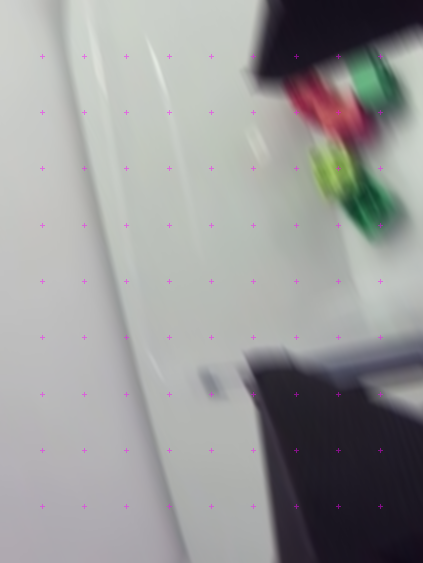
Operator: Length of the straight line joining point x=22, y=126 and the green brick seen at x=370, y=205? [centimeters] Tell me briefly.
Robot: roughly 48.2 centimetres
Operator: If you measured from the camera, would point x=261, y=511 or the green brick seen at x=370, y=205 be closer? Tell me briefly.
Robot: The green brick seen at x=370, y=205 is in front.
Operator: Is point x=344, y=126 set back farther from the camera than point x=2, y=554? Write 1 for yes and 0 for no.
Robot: 0
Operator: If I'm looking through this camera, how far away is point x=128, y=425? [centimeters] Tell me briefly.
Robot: I'd say 50.8 centimetres.
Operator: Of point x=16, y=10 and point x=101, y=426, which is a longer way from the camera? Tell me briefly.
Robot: Probably point x=16, y=10.
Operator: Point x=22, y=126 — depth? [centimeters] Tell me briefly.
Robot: Looks like 54.3 centimetres.
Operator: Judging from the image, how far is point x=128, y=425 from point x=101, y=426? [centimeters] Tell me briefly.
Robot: ~3.7 centimetres
